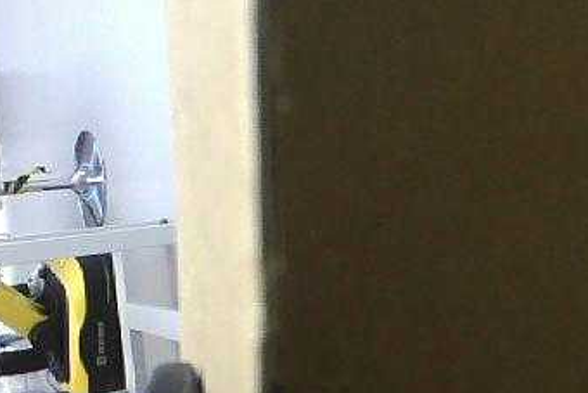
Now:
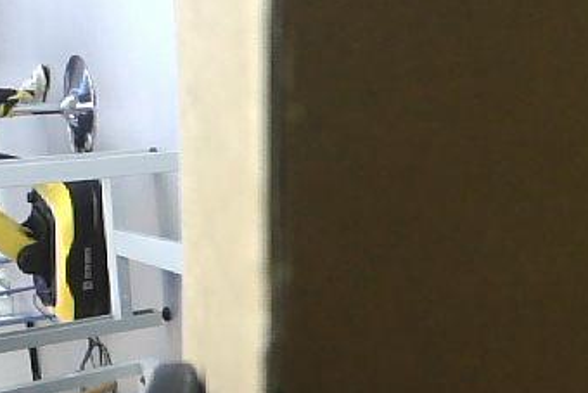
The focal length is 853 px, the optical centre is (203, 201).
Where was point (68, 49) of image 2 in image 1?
[78, 125]
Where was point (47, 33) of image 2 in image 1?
[58, 112]
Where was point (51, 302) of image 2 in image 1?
[64, 379]
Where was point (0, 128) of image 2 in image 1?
[11, 207]
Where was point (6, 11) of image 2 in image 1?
[16, 92]
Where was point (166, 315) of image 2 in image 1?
hidden
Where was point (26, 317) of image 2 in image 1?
out of view
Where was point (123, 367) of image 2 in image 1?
out of view
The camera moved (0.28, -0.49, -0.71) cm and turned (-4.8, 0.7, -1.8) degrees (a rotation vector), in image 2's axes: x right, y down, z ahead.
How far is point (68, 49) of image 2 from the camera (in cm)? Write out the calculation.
Same point in image 1: (78, 125)
Lens distortion: small
With the camera's turn undone = (78, 125) rotated by (4.8, -0.7, 1.8) degrees = (69, 48)
Shift in x = 69 - 68 = 1 px, too small to triangulate
Estimated depth ≈ 353.4 cm
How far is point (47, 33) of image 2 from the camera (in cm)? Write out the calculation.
Same point in image 1: (58, 112)
Lens distortion: small
With the camera's turn undone = (58, 112) rotated by (4.8, -0.7, 1.8) degrees = (49, 34)
Shift in x = 49 - 47 = 2 px, too small to triangulate
Estimated depth ≈ 379.8 cm
